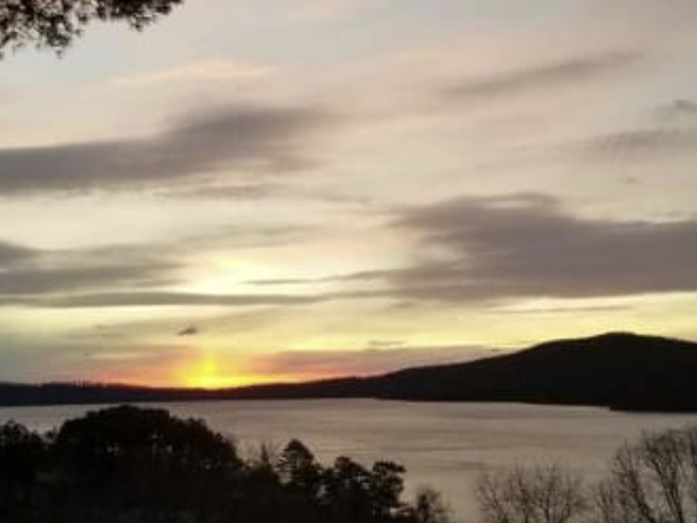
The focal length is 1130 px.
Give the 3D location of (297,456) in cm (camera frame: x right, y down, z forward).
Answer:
(-249, 955, 5617)

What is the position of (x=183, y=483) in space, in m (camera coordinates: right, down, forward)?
(-3.66, 4.92, 25.37)

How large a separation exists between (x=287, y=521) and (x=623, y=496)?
3565cm

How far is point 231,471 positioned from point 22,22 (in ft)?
76.7

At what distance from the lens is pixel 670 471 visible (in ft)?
178

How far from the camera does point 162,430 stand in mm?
48023

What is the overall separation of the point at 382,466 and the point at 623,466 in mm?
11930

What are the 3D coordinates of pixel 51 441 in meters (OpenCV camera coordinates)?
(-12.42, 7.52, 47.95)

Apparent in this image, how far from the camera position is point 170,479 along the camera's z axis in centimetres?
2854

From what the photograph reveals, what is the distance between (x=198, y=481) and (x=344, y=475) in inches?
1201

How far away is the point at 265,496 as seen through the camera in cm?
2289

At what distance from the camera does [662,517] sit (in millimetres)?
52533

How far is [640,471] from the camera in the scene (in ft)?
230

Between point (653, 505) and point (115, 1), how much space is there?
5647 centimetres

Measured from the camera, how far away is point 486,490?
62813 mm

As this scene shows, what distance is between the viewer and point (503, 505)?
58.8 meters

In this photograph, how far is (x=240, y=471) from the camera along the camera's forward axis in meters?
32.8
